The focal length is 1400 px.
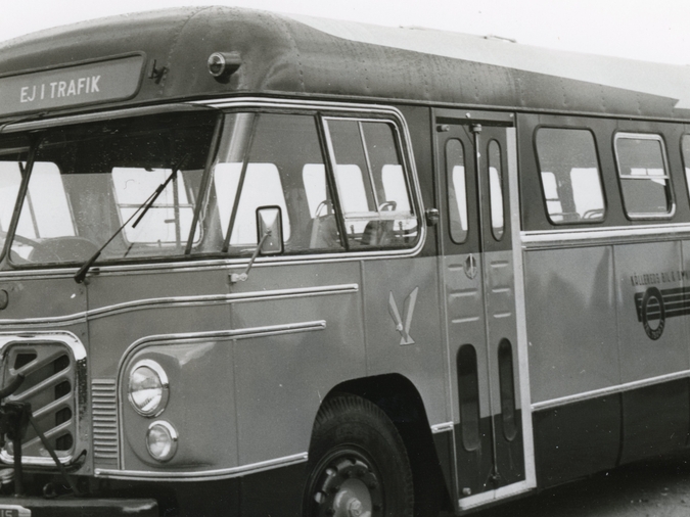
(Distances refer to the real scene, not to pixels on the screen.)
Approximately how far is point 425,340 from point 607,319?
6.94 ft

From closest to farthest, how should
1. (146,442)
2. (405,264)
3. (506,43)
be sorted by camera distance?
(146,442)
(405,264)
(506,43)

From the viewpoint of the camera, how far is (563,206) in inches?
368

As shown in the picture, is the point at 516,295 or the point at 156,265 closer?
the point at 156,265

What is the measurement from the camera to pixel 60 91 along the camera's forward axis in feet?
24.3

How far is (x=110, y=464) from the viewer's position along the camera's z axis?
6743 mm

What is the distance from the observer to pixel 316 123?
734 cm

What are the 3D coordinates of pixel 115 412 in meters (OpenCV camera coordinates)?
(-1.10, 0.73, 6.74)

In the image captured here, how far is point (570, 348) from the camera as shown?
922cm

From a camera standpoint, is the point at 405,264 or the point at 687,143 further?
the point at 687,143

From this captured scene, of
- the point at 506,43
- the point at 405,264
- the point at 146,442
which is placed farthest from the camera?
the point at 506,43

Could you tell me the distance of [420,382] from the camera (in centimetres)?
791

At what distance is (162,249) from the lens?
22.4ft

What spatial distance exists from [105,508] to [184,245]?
128 centimetres

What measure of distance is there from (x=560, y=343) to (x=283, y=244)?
278 cm

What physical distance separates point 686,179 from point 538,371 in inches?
104

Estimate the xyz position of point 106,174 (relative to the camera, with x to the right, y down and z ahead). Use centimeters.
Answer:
(-122, -43, 720)

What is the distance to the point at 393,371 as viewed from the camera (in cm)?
769

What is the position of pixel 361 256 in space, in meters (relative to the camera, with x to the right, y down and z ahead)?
(0.09, -0.01, 7.53)

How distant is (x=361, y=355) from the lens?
7.47 metres

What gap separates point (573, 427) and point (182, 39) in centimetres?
380

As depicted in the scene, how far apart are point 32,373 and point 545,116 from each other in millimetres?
3964

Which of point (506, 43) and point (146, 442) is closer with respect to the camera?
point (146, 442)
